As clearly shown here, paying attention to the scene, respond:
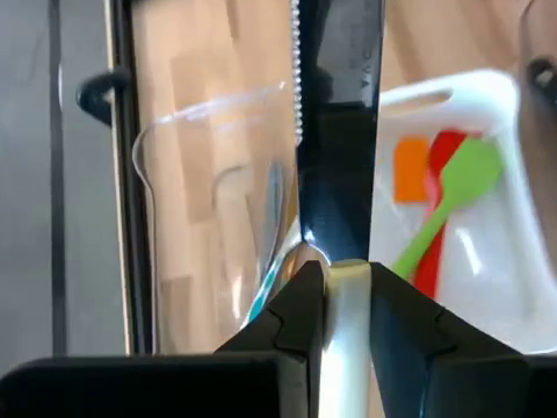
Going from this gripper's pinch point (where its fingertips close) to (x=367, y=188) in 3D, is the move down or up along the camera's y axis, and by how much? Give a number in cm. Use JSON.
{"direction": "up", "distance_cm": 2.5}

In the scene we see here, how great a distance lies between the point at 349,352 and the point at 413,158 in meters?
0.278

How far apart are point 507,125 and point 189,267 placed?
329 millimetres

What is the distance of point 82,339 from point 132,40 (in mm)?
1376

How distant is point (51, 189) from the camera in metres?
1.766

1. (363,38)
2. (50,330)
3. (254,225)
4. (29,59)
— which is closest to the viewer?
(363,38)

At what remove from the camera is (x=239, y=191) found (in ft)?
1.335

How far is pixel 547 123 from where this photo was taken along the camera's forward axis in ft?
0.998

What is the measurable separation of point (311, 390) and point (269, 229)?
315mm

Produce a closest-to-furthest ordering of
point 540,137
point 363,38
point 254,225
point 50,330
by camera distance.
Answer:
point 363,38 → point 540,137 → point 254,225 → point 50,330

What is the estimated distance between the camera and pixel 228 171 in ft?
1.371

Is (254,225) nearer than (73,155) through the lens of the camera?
Yes

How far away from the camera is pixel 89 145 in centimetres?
173.2

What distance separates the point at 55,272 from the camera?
1658 millimetres

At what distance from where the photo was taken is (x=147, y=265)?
0.427 meters

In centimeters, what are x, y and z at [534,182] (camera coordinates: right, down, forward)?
(21.7, -2.2, 29.9)

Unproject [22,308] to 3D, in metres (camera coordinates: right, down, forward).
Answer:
(-1.091, 0.426, 1.687)

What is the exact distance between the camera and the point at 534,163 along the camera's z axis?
30.2 centimetres

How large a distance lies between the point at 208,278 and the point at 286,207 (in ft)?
0.366

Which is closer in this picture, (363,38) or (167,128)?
(363,38)

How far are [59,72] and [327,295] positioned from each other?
2.217m

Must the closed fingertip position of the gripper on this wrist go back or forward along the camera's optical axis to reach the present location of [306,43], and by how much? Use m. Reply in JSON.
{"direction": "back", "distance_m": 0.021}

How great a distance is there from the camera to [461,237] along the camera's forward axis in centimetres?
31.1

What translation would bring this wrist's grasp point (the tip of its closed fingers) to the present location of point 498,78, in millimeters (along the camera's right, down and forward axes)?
(137, -113, 146)

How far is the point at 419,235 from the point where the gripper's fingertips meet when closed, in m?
0.185

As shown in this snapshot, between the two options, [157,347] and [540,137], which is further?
[157,347]

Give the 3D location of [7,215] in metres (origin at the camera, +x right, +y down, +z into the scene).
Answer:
(-1.252, 0.030, 1.839)
